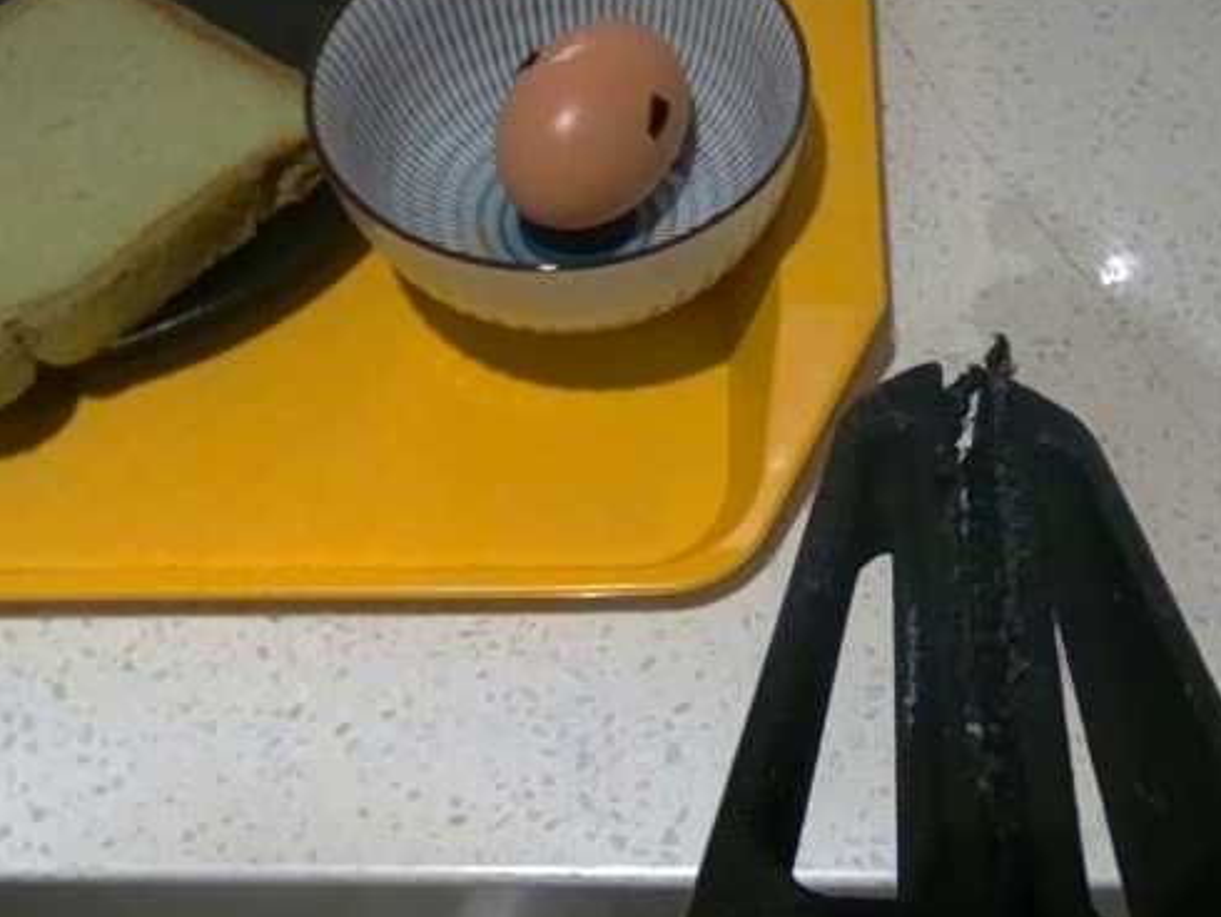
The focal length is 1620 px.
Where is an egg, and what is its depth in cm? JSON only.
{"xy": [601, 100], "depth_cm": 37.7}
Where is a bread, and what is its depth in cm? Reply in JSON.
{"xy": [80, 158], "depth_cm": 39.2}
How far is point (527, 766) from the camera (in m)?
0.343
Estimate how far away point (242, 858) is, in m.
0.334
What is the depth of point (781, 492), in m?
0.359
